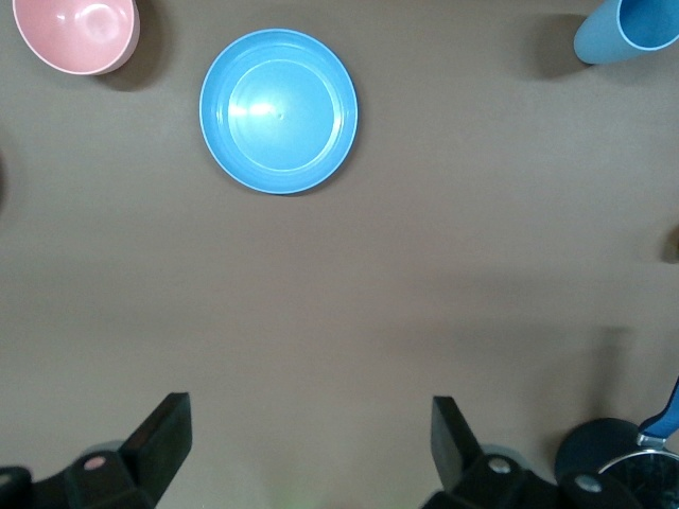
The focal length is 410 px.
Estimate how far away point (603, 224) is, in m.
0.566
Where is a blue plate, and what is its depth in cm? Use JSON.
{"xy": [279, 109], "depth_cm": 53.0}
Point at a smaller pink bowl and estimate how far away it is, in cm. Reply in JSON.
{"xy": [74, 34], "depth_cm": 50.6}
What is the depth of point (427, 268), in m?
0.579
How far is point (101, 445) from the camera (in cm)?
63.7
